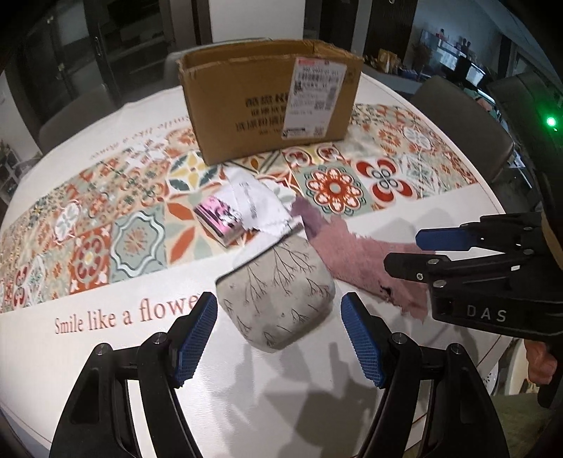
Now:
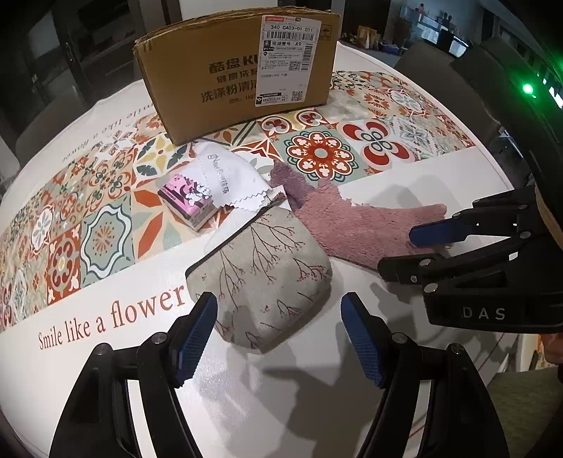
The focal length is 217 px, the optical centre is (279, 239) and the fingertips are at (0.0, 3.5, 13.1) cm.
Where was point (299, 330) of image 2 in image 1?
[306, 334]
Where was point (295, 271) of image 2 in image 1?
[306, 288]
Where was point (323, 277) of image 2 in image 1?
[328, 294]
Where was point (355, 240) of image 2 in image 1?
[356, 266]
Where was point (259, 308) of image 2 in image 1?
[276, 314]
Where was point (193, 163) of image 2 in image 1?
[226, 188]
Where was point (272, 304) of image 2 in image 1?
[287, 311]
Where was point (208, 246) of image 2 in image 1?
[236, 261]
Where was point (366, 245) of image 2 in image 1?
[364, 271]
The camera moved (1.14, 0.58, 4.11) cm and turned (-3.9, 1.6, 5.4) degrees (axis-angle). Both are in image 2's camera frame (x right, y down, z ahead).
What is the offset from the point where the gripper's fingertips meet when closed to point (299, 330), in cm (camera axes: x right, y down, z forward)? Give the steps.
In image 1: (306, 334)
Lens distortion: too large to triangulate
Depth by eye: about 15.8 cm
Right of the camera: about 1.6 cm
Down from the camera: about 7.1 cm
Offset = (right, down, depth) - fingertips = (1.6, 7.1, 15.8) - (0.0, 3.5, 13.1) = (1.6, 3.6, 2.7) cm
Between the fingers? no
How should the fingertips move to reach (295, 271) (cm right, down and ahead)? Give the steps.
In image 1: (306, 288)
Lens distortion: small
Without the rotation = (306, 288) rotated by (3.9, -1.6, -5.4) degrees = (303, 270)
Parallax in x = 303 - 295 = 8 px, too small to triangulate
Depth by eye: about 14.2 cm
Right of the camera = (x - centre x) * depth / focal length = (295 - 279) * 14.2 / 217 = 1.0 cm
Down from the camera = (y - centre y) * depth / focal length = (271 - 239) * 14.2 / 217 = 2.1 cm
Offset = (right, down, depth) - fingertips = (1.0, 2.1, 14.2) - (0.0, 3.5, 13.1) = (1.0, -1.4, 1.1) cm
Between the fingers? maybe
